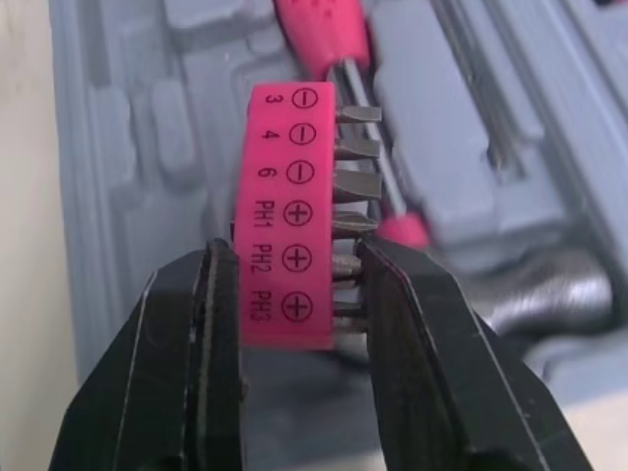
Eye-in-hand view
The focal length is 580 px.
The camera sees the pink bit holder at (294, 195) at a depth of 4.0 in.
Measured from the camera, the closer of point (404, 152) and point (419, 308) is point (419, 308).
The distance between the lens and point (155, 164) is 5.7 in.
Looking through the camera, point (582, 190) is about 5.0 in away.
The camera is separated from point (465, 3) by 5.6 in.
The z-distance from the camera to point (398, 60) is 5.6 in.
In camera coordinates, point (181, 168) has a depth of 5.6 in.
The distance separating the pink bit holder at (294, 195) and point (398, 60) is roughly 2.3 in.
